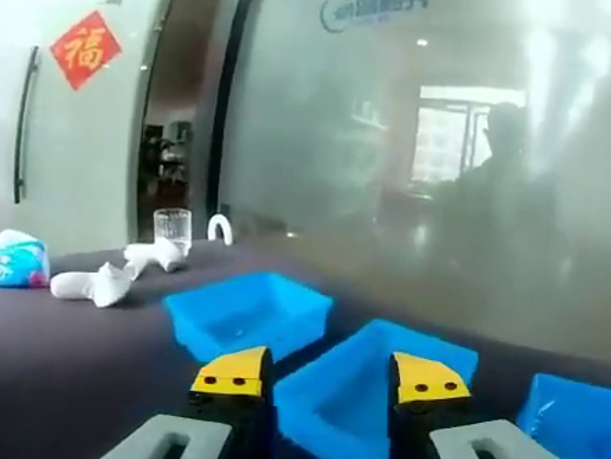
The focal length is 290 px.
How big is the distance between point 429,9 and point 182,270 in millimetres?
632

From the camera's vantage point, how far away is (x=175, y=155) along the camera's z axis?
60.13 inches

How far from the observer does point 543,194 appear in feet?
1.009

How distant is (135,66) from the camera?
1.212 m

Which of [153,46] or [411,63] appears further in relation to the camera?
[153,46]

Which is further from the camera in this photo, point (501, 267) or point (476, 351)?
point (501, 267)

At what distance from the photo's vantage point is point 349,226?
534mm

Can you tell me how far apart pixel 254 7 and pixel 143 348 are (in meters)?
0.843

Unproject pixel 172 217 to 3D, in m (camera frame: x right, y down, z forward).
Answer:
(-0.268, -0.021, 0.552)

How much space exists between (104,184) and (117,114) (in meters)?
0.368

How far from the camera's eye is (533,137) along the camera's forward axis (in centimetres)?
30.4

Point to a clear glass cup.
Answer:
[171,227]

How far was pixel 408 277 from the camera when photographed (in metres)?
0.468

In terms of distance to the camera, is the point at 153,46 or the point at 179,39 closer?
the point at 179,39

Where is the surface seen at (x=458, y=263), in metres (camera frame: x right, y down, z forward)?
(0.233, 0.055, 0.407)

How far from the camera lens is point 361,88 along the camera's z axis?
1.572 ft

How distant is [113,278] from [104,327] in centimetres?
7.7

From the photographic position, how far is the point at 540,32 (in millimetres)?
255

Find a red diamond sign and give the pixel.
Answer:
(85, 49)
